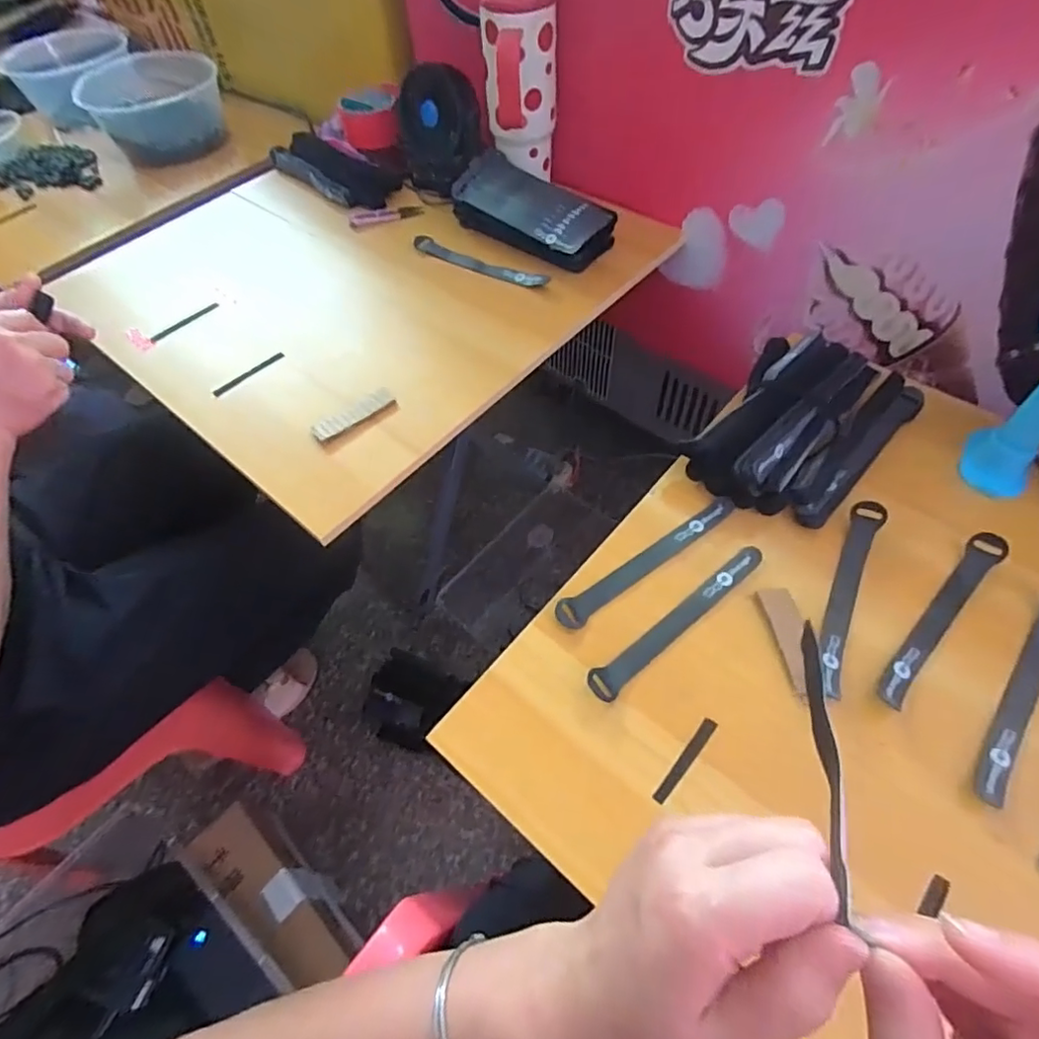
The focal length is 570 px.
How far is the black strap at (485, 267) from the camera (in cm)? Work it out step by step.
Endpoints: (413, 242), (545, 285)
Real span ≈ 17.4 cm
Span in the image = √((545 − 413)² + (285 − 242)²) = 139 px
Depth = focal length × real span / span in the image = 570 × 17.4 / 139 = 71.4 cm
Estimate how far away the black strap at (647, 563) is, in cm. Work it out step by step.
Endpoints: (559, 622), (723, 498)
Real span ≈ 17.8 cm
Span in the image = √((723 − 559)² + (622 − 498)²) = 206 px
Depth = focal length × real span / span in the image = 570 × 17.8 / 206 = 49.3 cm
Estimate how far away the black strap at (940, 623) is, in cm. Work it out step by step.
Endpoints: (997, 535), (880, 700)
Real span ≈ 15.7 cm
Span in the image = √((997 − 880)² + (700 − 535)²) = 202 px
Depth = focal length × real span / span in the image = 570 × 15.7 / 202 = 44.3 cm
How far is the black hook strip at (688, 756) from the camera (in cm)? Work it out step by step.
Endpoints: (712, 720), (656, 803)
Real span ≈ 7.1 cm
Span in the image = √((712 − 656)² + (803 − 720)²) = 100 px
Depth = focal length × real span / span in the image = 570 × 7.1 / 100 = 40.5 cm
